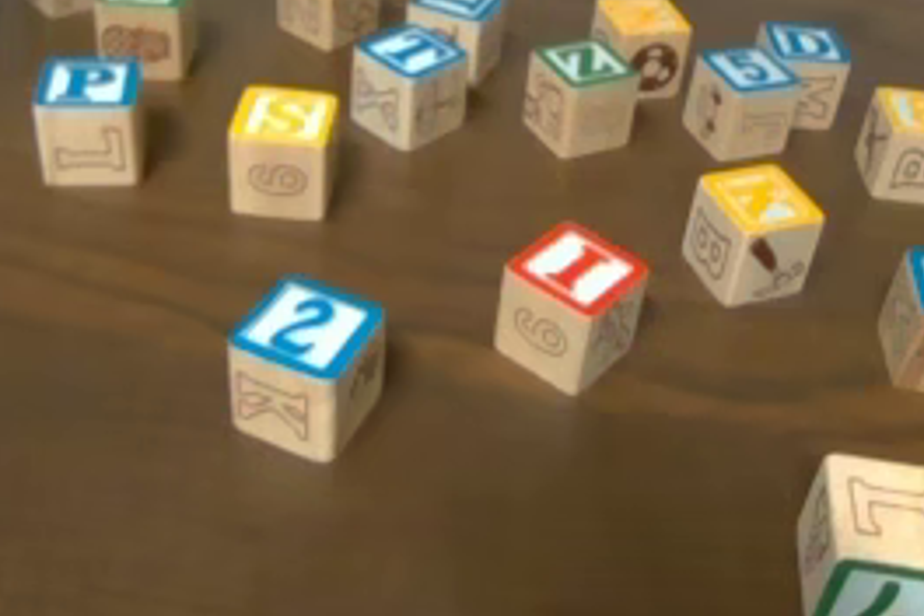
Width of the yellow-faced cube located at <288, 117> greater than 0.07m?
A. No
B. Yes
A
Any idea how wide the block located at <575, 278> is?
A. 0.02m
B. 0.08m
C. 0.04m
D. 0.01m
C
